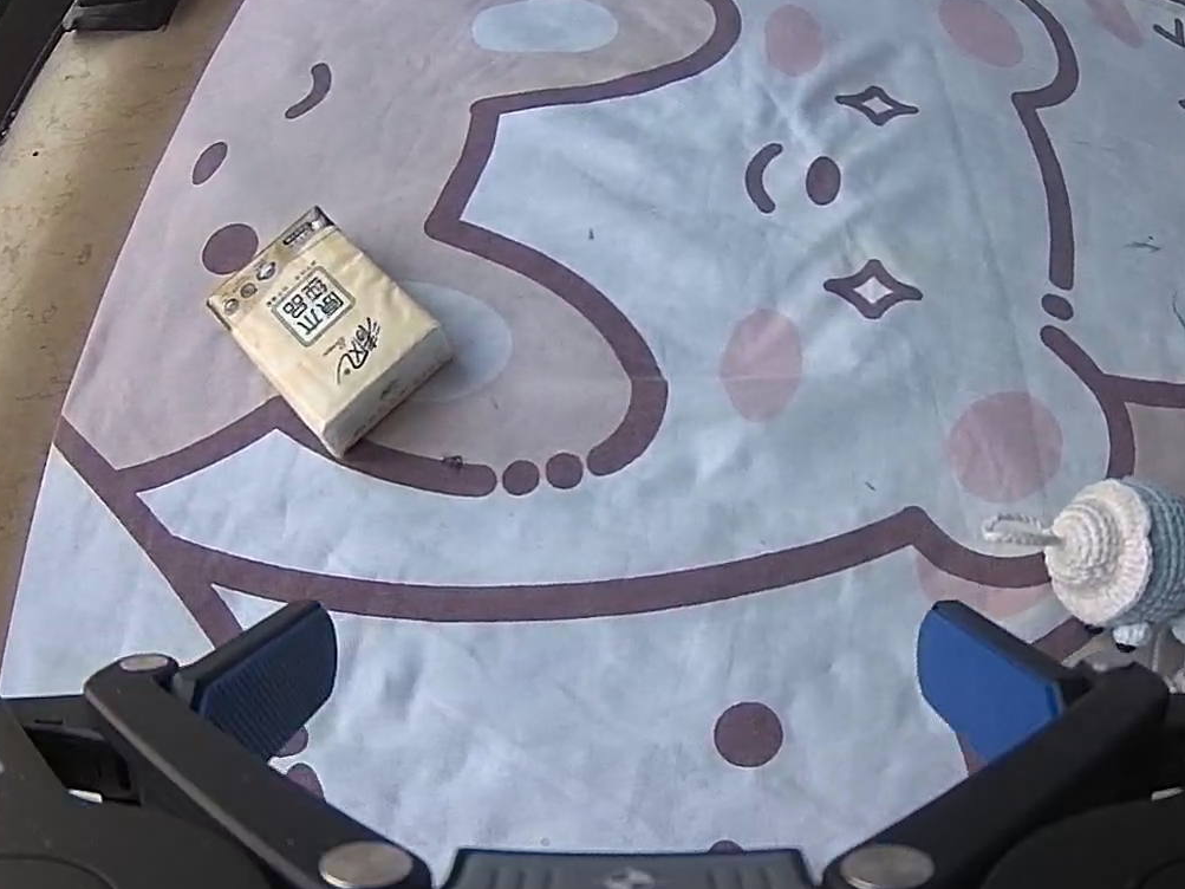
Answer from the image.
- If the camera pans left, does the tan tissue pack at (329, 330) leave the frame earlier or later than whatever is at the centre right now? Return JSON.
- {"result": "later"}
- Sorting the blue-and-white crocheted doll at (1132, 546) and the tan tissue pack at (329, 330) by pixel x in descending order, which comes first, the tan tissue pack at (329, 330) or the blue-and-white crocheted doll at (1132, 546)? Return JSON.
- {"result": "the blue-and-white crocheted doll"}
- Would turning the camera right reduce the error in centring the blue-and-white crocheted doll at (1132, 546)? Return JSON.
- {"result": "yes"}
